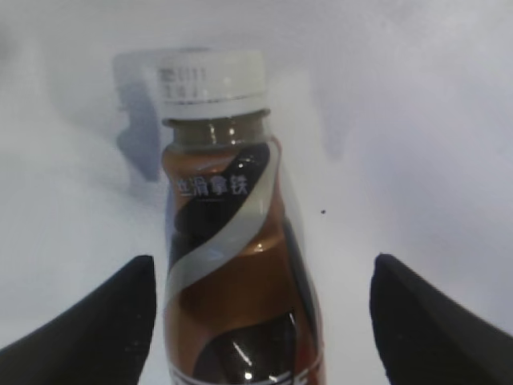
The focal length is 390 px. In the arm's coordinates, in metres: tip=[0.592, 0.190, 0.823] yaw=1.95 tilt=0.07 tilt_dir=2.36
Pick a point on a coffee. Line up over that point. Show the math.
Coffee: at (233, 265)
Spot straight below the gripper: (264, 283)
Error right in the picture ≈ -0.009 m
Error up in the picture ≈ 0.007 m
Picture right, in the arm's axes = (cos(yaw), sin(yaw)) = (cos(1.95), sin(1.95)) = (-0.370, 0.929)
Picture up, in the arm's axes = (-sin(yaw), cos(yaw)) = (-0.929, -0.370)
Move = error right · picture right + error up · picture up = -0.009 · (-0.370, 0.929) + 0.007 · (-0.929, -0.370) = (-0.003, -0.011) m
Goal = tip + move = (0.592, 0.190) + (-0.003, -0.011) = (0.589, 0.179) m
Distance to move = √((-0.003)² + (-0.011)²) = 0.011 m
Lined up to begin with (within 0.02 m)? 0.011 < 0.02, so yes
